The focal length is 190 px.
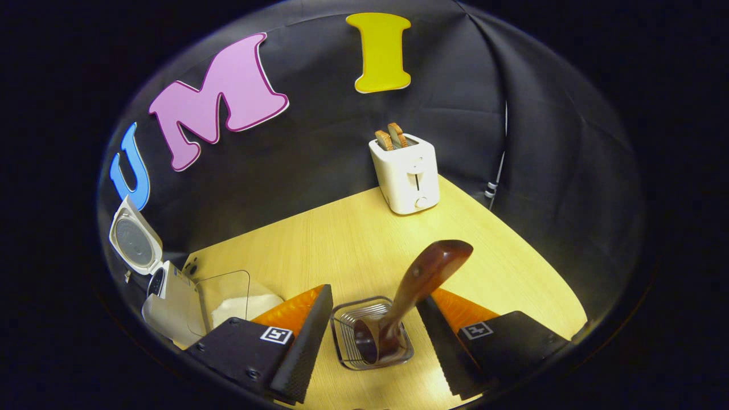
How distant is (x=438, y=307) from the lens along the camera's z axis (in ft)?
0.312

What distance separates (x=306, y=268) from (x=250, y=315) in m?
0.174

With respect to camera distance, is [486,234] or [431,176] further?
[431,176]

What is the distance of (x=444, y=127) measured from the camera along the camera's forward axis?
0.440 metres

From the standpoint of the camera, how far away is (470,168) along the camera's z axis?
1.694 feet

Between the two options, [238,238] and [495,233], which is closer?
[495,233]

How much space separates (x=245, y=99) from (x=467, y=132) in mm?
587

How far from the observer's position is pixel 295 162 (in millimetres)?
428

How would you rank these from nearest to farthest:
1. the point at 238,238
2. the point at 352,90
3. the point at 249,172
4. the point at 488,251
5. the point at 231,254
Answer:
1. the point at 488,251
2. the point at 352,90
3. the point at 249,172
4. the point at 231,254
5. the point at 238,238

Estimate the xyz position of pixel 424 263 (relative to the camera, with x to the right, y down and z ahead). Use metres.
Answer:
(0.030, 0.031, 0.088)

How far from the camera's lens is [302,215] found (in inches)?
21.19

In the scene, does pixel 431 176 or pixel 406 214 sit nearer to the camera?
pixel 431 176

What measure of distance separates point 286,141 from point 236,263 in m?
0.413

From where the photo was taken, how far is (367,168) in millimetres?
513

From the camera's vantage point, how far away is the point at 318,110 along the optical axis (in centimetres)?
34.5

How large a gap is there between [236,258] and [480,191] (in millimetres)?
854

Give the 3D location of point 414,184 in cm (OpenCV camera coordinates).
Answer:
(9.8, -5.8, 35.4)

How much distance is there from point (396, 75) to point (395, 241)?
0.444 m

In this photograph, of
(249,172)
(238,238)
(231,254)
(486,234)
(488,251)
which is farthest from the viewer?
(238,238)

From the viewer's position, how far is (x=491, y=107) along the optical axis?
0.370 meters

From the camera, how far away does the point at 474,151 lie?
478 millimetres

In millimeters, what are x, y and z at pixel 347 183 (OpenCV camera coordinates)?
(-54, -89, 531)

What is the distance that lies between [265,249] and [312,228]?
15.4 centimetres
